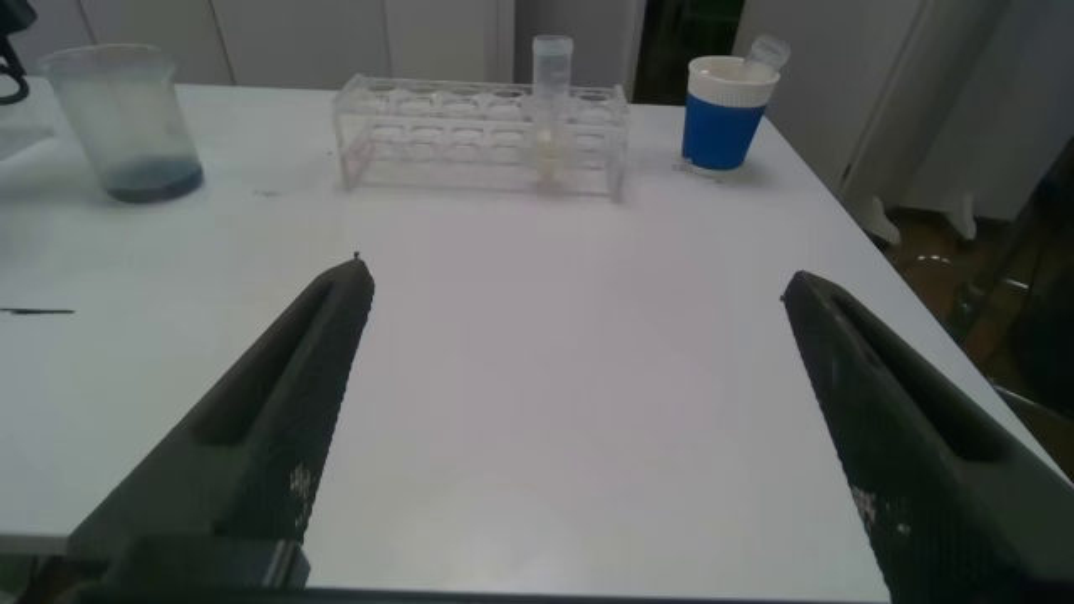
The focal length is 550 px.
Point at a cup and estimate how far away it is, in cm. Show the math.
Location: (729, 98)
Endpoints: (694, 170), (739, 58)
Span in the image = sqrt((739 - 694)**2 + (170 - 58)**2) = 121 px
Actual span ~ 10.7 cm
Distance from the camera = focal length * actual span / span in the image = 550 * 10.7 / 121 = 48.6 cm
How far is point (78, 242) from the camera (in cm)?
39.2
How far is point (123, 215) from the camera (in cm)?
42.2
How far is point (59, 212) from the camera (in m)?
0.423
